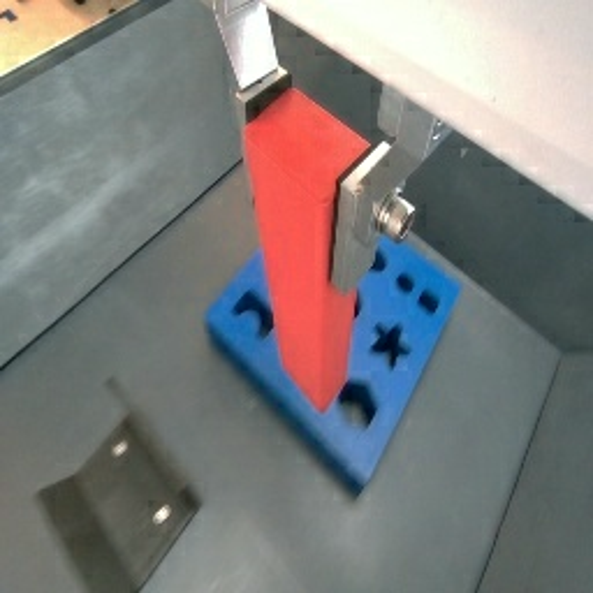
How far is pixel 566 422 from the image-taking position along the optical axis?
40.7 centimetres

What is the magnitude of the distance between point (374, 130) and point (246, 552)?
0.452 metres

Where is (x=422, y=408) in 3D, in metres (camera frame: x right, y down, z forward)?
(0.162, 0.103, 0.438)

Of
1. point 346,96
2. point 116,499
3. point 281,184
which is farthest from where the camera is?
point 346,96

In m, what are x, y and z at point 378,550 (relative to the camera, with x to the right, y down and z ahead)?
(0.093, 0.198, 0.373)

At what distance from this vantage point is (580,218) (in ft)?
1.333

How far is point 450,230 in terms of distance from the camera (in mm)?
515

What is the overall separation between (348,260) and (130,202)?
47.5cm

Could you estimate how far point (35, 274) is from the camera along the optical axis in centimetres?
45.9

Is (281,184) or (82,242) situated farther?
(82,242)

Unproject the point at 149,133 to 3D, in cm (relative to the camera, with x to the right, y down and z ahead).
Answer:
(-20.7, -18.1, 53.1)

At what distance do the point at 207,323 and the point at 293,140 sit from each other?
1.077ft

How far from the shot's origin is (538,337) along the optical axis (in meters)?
0.482

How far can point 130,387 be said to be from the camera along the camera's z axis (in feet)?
1.448

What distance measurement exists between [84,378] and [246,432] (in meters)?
0.210

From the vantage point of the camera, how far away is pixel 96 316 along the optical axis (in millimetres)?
483

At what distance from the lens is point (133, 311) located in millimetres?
487

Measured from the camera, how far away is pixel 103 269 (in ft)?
1.644

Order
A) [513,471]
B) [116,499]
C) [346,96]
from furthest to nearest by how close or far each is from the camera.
[346,96]
[513,471]
[116,499]

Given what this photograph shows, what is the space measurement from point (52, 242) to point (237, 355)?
277 mm

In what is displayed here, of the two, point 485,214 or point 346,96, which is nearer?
point 485,214

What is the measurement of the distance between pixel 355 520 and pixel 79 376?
1.158 ft
